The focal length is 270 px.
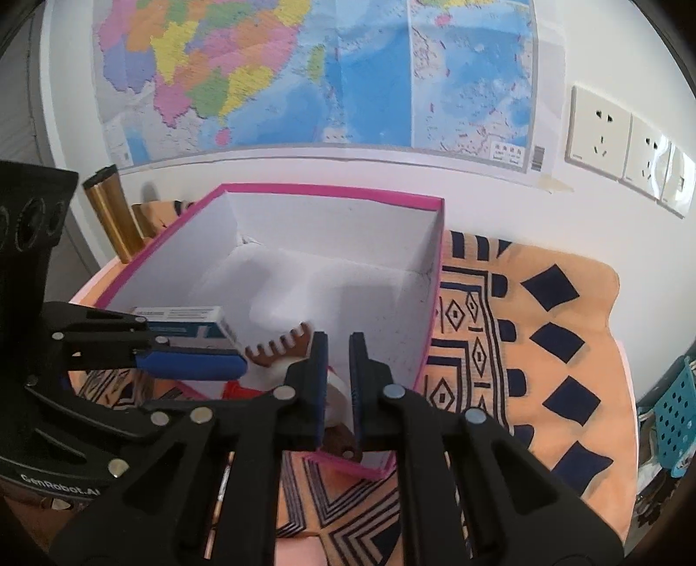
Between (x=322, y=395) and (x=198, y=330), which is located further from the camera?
(x=198, y=330)

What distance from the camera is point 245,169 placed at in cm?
36.6

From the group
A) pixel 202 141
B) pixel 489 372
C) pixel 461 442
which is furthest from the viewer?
pixel 202 141

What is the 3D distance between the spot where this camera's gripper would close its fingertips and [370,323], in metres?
0.148

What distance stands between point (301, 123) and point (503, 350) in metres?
0.346

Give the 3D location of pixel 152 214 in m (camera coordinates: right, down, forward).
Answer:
(-0.412, -0.132, 0.482)

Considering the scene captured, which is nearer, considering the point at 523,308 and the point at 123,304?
the point at 123,304

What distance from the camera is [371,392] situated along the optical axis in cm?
8.4

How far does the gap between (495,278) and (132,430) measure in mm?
341

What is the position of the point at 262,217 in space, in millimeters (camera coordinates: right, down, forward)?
(-102, -76, 350)

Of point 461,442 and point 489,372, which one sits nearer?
point 461,442

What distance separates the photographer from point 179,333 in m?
0.222

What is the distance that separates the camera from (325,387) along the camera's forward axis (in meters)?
0.085

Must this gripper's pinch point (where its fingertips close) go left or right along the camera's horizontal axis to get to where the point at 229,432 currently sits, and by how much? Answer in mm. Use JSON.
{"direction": "left", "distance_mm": 33}

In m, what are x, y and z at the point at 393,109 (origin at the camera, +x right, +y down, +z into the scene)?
(0.060, -0.174, 0.240)

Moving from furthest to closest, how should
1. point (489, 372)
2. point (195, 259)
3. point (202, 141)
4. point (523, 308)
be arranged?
point (202, 141), point (195, 259), point (523, 308), point (489, 372)

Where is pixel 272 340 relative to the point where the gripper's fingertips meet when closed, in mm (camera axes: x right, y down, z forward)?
(-69, 33, 139)

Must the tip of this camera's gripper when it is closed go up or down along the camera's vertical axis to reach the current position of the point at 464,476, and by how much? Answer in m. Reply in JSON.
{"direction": "down", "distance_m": 0.021}

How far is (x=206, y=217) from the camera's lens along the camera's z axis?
32.3 centimetres

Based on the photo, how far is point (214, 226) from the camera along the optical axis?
340 mm

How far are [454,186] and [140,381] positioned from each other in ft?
1.396

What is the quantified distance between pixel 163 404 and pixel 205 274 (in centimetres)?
29.7

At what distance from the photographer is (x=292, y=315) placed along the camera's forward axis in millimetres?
291

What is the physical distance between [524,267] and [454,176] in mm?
132

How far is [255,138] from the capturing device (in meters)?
0.325

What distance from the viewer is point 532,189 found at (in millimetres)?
227

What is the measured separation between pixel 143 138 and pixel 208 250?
0.352m
